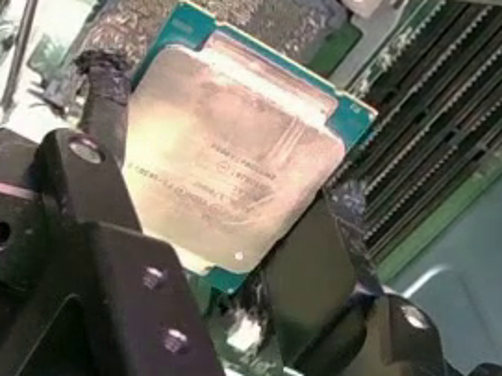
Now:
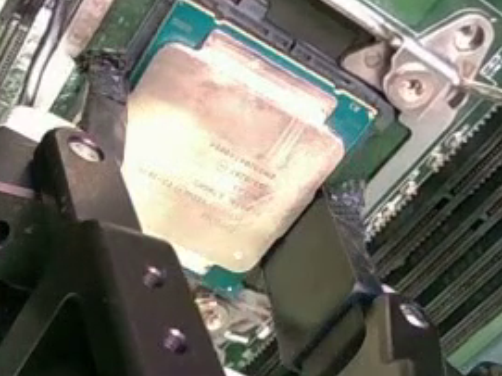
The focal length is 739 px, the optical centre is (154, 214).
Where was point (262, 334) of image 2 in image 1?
hidden
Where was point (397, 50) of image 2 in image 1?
out of view
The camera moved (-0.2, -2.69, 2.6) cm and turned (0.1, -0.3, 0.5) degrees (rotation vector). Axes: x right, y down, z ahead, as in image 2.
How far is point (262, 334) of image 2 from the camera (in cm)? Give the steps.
Same point in image 1: hidden, so can't triangulate
Depth by eye ≈ 18.3 cm
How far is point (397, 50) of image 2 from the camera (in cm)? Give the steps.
Same point in image 1: out of view, so can't triangulate
Depth by eye ≈ 13.5 cm
